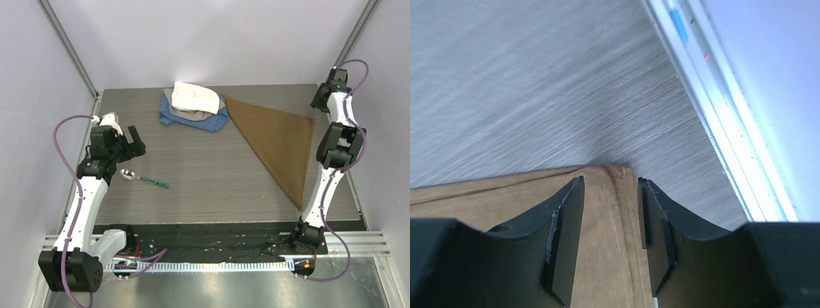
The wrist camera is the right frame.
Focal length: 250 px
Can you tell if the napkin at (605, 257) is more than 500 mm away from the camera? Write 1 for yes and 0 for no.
0

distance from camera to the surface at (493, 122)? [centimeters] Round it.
22 cm from the camera.

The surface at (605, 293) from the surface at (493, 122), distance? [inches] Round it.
8 in or so.

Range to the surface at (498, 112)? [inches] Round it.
It's 9 in away.

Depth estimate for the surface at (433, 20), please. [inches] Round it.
Looks like 8 in.

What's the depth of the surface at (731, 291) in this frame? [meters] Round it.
It's 0.04 m away.

